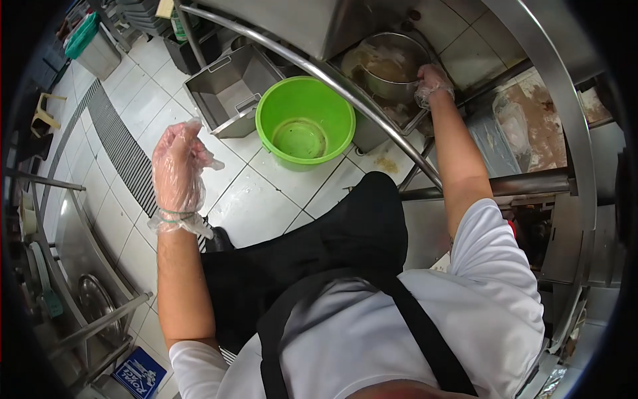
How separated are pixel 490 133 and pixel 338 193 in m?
0.688

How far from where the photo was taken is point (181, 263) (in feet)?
0.742

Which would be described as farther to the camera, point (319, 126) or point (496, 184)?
point (319, 126)

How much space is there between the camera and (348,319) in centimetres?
23.2

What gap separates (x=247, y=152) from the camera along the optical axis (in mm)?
815

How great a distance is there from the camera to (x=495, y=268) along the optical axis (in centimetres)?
14.0

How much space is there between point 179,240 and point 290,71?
0.807 m

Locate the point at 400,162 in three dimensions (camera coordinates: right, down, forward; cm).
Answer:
(40.0, -18.5, 94.6)

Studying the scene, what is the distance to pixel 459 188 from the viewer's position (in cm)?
26.8

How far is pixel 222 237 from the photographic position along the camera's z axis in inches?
29.31

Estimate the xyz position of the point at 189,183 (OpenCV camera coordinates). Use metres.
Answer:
(-0.162, -0.022, 0.220)

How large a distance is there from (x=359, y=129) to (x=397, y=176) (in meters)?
0.297

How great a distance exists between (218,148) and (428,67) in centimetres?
81.9

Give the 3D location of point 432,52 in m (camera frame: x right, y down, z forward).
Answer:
(0.510, -0.660, 0.629)

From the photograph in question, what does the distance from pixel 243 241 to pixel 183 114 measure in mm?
676

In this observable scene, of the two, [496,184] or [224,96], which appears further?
[224,96]

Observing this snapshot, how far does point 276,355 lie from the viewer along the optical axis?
0.184 metres

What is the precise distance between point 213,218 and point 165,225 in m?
0.621

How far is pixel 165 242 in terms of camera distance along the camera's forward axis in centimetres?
20.8

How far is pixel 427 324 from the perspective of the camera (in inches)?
6.04
